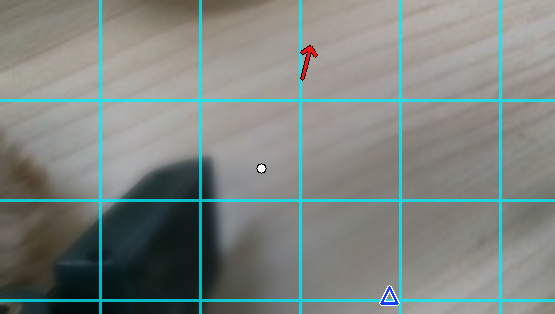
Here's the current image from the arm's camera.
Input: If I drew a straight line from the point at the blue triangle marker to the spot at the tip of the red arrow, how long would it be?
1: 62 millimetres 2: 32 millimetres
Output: 1
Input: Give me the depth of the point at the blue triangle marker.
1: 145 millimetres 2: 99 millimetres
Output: 2
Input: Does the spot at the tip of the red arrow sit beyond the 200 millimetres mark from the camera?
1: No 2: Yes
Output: 1
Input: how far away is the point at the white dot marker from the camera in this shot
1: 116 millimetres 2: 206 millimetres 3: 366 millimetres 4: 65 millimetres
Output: 1
